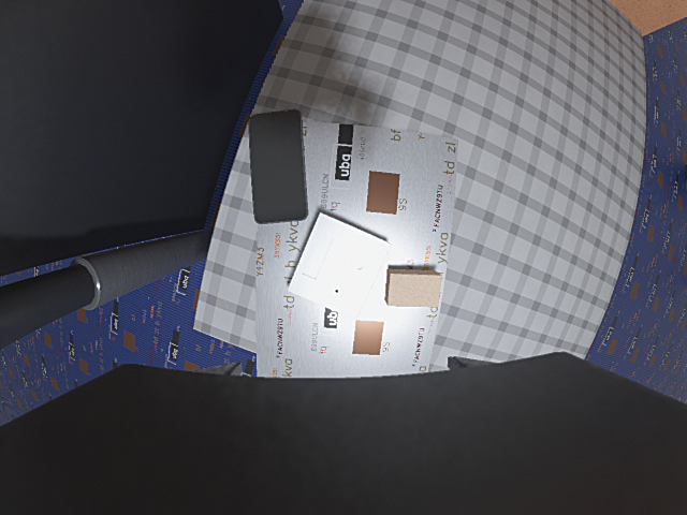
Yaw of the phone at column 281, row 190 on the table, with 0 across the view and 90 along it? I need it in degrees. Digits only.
86

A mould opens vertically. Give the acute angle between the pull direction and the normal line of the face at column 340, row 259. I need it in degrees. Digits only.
0

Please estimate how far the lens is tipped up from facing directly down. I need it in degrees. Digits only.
9

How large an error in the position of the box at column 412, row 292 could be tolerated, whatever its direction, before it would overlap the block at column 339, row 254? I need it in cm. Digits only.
1.1

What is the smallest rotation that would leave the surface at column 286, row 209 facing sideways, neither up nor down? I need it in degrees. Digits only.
90

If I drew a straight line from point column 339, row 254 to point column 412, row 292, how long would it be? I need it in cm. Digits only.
10.0

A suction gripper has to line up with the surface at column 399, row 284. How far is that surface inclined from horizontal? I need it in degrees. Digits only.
0

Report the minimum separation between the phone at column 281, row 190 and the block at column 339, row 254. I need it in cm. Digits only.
1.3

